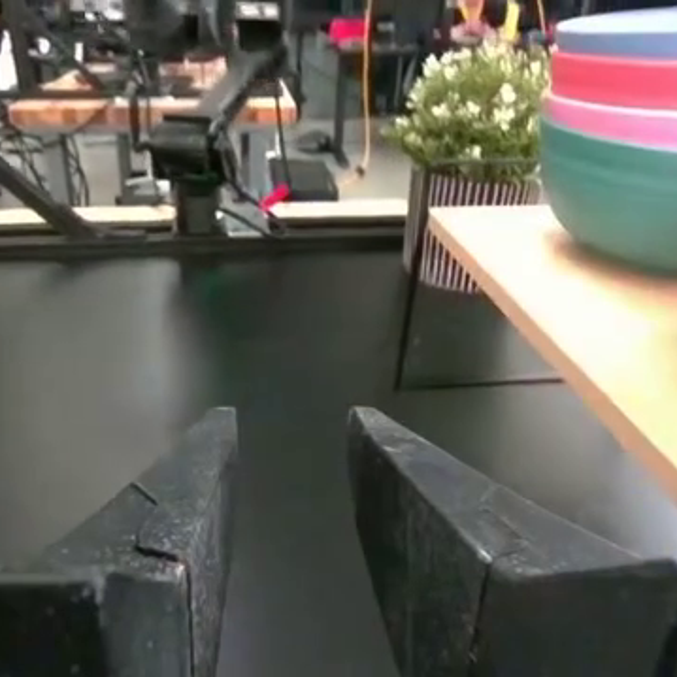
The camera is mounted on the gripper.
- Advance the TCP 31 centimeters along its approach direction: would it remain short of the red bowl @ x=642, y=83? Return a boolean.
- False
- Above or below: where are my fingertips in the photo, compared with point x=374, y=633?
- The fingertips appear above point x=374, y=633 in the photo.
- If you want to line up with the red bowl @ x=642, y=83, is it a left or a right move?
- Right, as far as I can tell.
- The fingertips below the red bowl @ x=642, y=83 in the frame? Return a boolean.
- True.
